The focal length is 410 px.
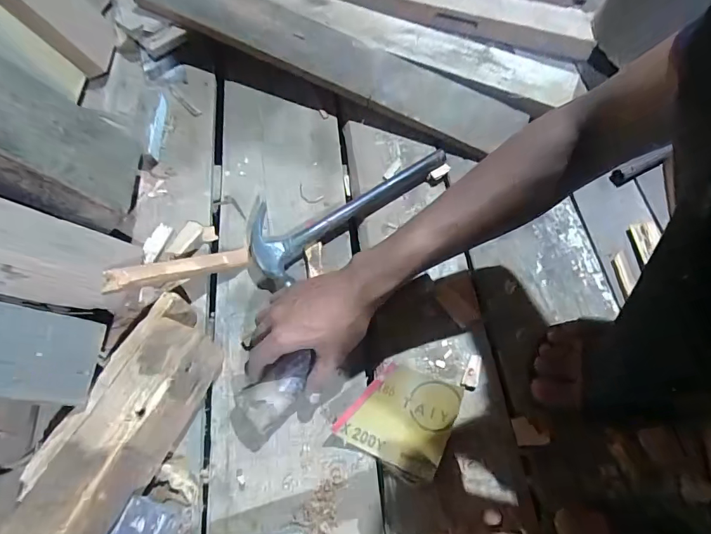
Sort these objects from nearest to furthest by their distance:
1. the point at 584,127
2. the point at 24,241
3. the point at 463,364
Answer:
the point at 584,127 → the point at 24,241 → the point at 463,364

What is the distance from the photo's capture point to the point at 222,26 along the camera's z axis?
2.084 ft

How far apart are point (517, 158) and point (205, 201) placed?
0.41m

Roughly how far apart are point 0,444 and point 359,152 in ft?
1.86

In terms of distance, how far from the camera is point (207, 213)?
22.66 inches

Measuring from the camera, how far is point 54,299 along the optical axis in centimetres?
40.3

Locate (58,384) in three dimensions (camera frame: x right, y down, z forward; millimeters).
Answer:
(-276, 108, 377)

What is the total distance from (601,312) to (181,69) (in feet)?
2.40

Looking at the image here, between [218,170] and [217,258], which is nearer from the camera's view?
[217,258]

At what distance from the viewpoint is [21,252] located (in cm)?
37.5

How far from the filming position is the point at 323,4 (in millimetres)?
701

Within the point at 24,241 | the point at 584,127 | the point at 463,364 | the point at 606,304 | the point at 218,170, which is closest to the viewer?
the point at 584,127

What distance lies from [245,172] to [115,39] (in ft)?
1.15

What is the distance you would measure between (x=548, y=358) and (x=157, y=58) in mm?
740

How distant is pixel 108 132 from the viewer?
519 millimetres

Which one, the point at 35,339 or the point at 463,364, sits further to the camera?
the point at 463,364

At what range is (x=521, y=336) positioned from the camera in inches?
20.12

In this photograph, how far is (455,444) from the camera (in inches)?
18.26

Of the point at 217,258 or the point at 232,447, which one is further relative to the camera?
the point at 217,258

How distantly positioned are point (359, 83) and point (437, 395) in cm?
46.6

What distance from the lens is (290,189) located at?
591 millimetres

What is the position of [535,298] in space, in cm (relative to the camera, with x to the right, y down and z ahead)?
(23.3, 4.1, 54.5)

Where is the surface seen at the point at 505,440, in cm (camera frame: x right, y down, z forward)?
(16.5, 19.1, 46.6)
